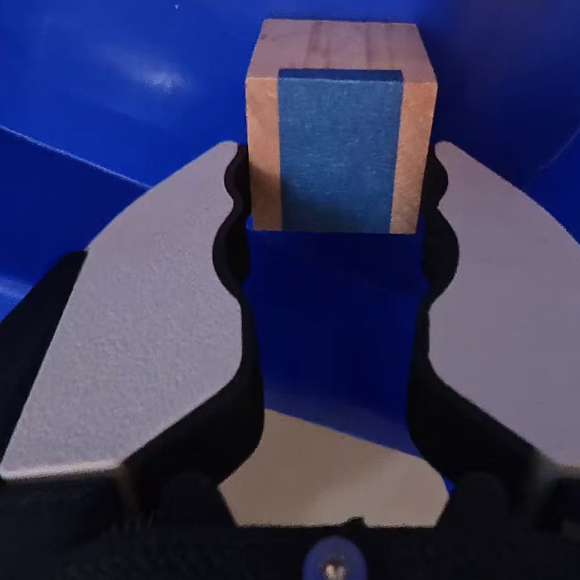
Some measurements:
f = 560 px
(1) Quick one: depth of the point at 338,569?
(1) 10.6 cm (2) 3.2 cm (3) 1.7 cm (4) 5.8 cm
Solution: 4
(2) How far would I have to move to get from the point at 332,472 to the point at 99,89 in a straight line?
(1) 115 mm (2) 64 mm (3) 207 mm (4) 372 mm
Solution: 3
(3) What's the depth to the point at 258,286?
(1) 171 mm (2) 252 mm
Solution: 1
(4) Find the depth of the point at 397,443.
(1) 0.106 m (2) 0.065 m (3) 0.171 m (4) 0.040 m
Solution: 3
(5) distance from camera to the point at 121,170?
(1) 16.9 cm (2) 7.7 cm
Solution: 1
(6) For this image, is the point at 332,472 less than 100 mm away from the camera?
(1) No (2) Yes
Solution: 1
